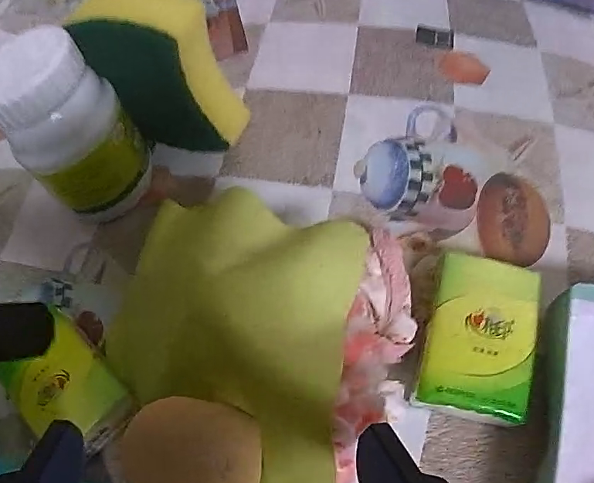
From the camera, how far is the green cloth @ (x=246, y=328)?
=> 14.6 cm
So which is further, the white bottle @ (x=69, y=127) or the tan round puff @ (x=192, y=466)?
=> the white bottle
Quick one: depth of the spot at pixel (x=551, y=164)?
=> 23.3 cm
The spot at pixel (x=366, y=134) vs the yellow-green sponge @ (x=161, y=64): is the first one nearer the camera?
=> no
